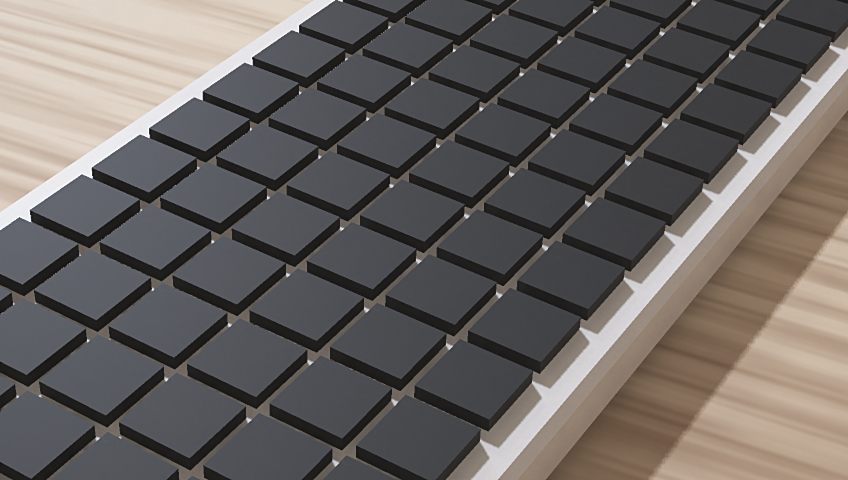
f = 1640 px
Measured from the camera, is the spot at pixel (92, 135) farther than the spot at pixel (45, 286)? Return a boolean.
True
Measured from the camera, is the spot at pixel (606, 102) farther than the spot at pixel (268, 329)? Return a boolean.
True
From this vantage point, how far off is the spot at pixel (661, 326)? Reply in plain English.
Roughly 33.5 cm.
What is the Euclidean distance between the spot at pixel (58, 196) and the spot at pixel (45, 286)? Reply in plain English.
Somewhere around 3.0 cm.
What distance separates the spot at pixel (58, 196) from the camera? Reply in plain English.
34.5 cm from the camera.
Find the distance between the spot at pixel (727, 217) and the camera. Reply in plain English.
It's roughly 35.4 cm from the lens.
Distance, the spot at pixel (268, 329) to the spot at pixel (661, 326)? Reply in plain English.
Straight line: 8.1 cm.
